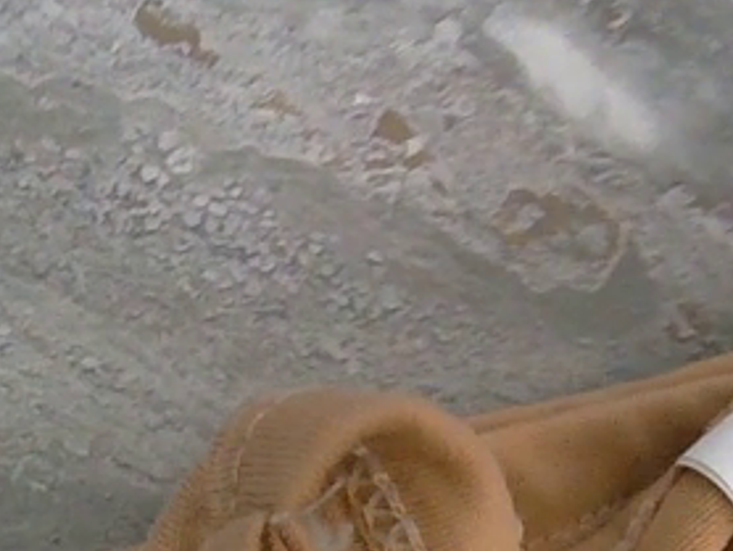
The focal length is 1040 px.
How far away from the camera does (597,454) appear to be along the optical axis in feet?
0.380

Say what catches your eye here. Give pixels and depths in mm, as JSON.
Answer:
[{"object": "t-shirt", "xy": [365, 547], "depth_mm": 76}]

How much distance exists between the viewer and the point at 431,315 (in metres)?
0.146

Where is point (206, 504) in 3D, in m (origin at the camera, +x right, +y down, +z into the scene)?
(-0.012, 0.017, 0.077)

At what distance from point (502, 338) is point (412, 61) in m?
0.043

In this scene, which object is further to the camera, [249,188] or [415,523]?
[249,188]

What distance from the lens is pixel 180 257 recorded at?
0.442 feet

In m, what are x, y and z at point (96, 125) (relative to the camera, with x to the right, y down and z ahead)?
(-0.035, -0.019, 0.135)

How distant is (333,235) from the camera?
0.143m

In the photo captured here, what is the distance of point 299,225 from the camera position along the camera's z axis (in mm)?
142

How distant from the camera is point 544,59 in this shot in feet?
0.537

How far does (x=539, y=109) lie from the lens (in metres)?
0.161

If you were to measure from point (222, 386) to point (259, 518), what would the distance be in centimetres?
6.2

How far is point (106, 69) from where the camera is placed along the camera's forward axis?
0.450 ft

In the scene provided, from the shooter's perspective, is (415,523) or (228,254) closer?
(415,523)

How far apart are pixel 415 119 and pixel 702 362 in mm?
55

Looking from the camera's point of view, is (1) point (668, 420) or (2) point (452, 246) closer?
(1) point (668, 420)

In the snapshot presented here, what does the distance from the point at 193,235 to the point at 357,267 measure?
0.023 meters
